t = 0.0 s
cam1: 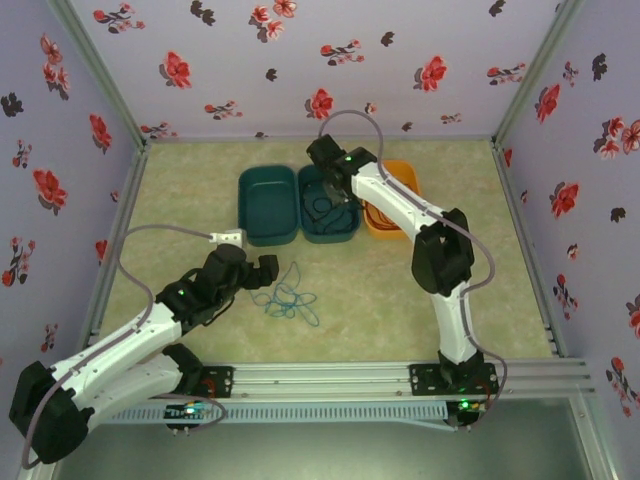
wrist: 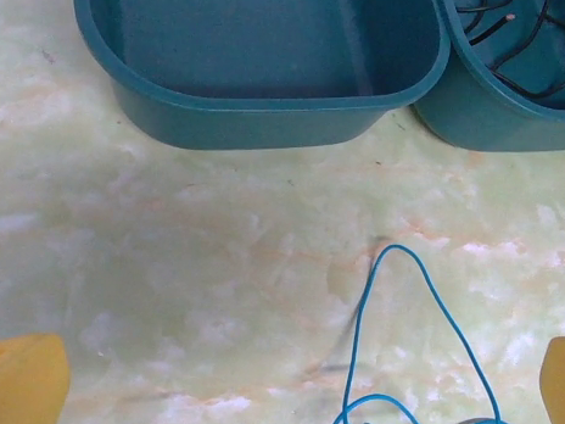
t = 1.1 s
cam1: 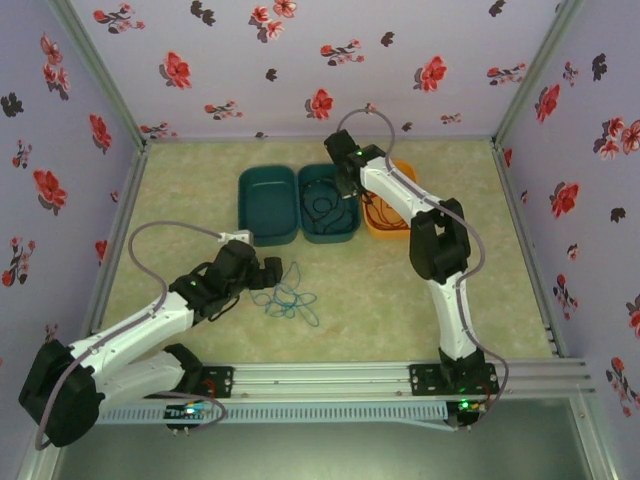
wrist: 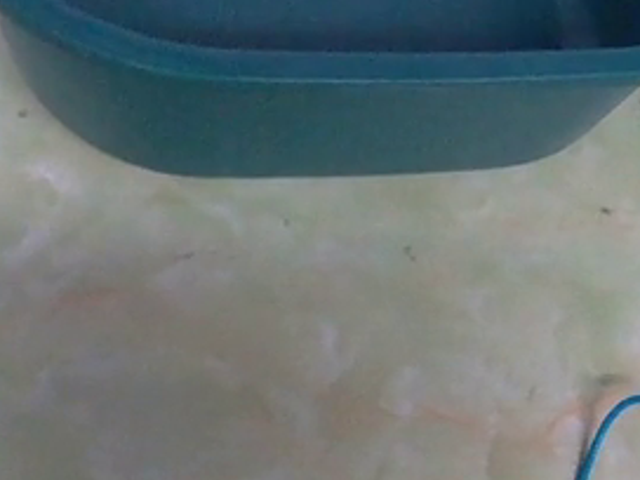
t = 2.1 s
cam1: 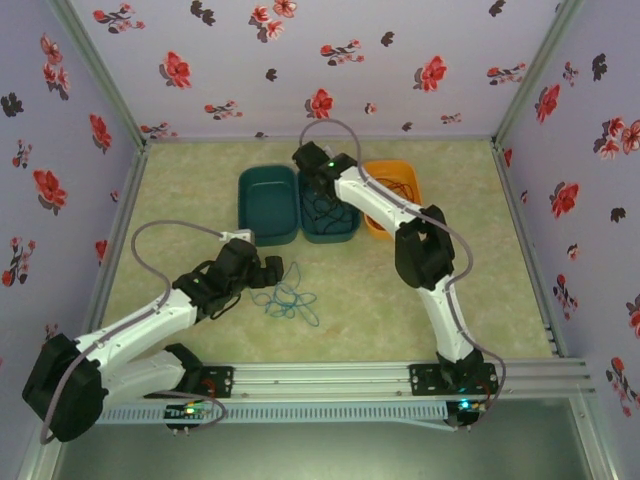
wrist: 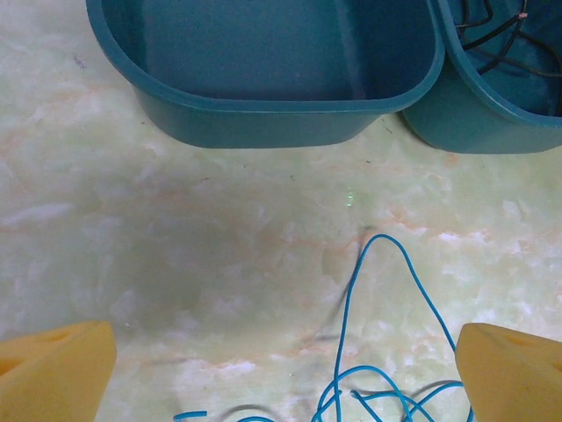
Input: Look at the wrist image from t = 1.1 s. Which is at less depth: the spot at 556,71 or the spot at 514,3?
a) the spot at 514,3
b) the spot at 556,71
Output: b
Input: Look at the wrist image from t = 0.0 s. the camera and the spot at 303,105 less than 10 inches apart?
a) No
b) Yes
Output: b
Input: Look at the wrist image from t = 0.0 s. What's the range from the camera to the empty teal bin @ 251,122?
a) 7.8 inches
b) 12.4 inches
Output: a
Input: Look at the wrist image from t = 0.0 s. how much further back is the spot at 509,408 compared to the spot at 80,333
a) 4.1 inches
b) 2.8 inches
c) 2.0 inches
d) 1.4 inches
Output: d
